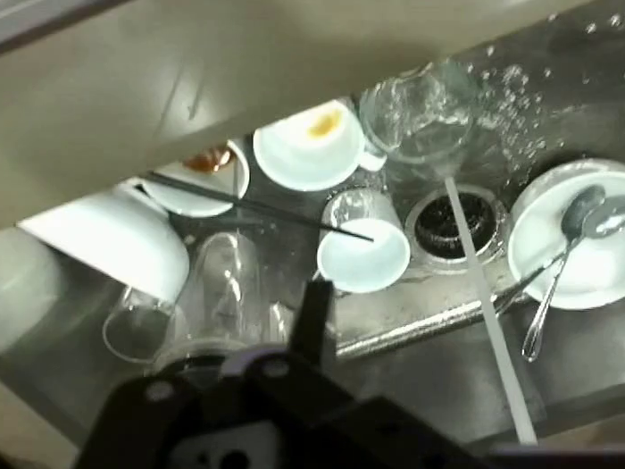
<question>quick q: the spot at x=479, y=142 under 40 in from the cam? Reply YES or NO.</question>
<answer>YES</answer>
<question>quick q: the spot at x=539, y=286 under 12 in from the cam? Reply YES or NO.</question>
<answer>NO</answer>
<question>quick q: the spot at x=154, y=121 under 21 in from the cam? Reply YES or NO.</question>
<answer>YES</answer>
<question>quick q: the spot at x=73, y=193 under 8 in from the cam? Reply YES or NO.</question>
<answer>NO</answer>
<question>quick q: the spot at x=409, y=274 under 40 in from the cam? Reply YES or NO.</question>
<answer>YES</answer>
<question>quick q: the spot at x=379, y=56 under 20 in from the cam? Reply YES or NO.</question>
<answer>YES</answer>
